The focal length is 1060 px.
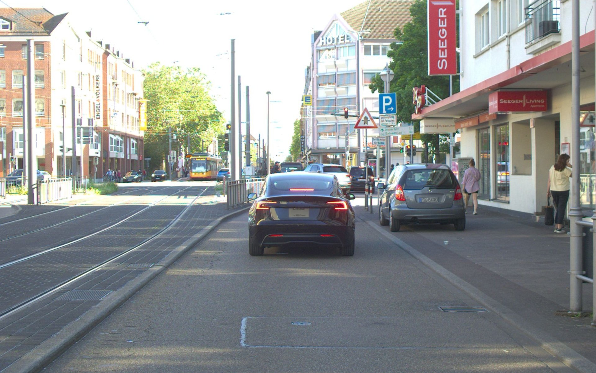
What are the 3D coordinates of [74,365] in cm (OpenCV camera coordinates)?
(-171, 141, 825)

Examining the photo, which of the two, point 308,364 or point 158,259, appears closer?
point 308,364

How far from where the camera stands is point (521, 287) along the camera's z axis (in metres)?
13.5

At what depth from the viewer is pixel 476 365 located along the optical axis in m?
8.35

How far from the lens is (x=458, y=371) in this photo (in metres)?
8.15

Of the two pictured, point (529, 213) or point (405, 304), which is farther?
point (529, 213)

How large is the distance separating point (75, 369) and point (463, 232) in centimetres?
1745

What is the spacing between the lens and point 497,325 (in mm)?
10531

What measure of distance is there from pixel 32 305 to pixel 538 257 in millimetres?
9257

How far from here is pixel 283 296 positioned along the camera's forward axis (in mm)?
12688

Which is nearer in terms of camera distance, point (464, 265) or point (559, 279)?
point (559, 279)

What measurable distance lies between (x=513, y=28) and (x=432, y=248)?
48.9 feet

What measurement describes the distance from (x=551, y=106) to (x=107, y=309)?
17342 millimetres

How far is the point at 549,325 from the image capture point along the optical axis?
10286 millimetres

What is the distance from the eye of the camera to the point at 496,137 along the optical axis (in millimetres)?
35329

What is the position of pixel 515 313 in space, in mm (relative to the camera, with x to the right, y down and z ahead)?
(2313, 1366, 11209)

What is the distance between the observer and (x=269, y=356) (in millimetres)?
8640

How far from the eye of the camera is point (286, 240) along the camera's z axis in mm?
17362

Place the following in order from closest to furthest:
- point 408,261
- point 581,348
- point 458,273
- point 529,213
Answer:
point 581,348 → point 458,273 → point 408,261 → point 529,213

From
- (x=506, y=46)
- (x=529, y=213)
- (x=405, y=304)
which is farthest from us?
(x=506, y=46)

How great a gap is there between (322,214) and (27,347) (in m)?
9.26

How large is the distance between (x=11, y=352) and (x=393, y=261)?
33.0 ft

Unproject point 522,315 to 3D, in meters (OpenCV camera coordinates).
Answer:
(2.36, 1.37, 11.08)
